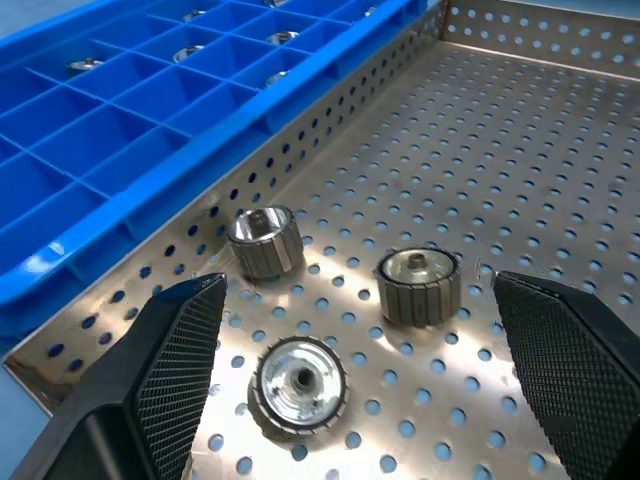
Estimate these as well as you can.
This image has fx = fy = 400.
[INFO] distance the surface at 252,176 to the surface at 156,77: 12.2 cm
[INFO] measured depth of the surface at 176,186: 19.8 cm
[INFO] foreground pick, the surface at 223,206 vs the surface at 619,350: the surface at 619,350
